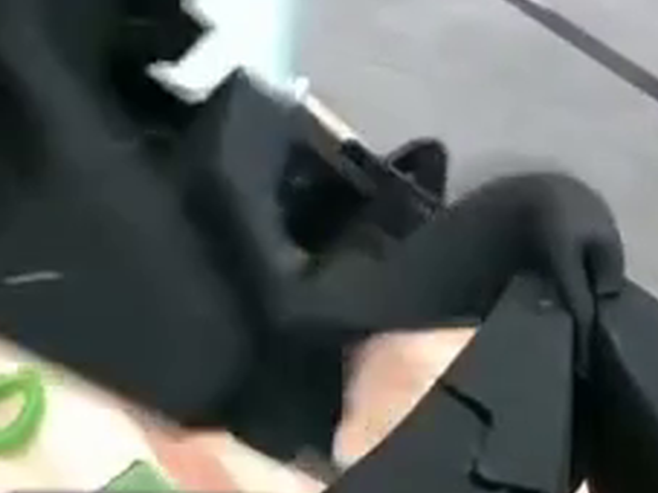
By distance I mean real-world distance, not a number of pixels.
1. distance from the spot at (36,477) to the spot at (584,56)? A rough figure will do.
About 201 centimetres
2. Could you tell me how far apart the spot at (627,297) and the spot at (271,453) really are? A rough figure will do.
About 6 centimetres
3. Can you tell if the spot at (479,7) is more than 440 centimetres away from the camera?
No
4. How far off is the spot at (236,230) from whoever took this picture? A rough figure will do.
About 16 centimetres
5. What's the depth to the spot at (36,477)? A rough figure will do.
About 58 centimetres
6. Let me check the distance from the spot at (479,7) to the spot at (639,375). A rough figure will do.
About 249 centimetres
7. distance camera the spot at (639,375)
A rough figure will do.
About 8 centimetres
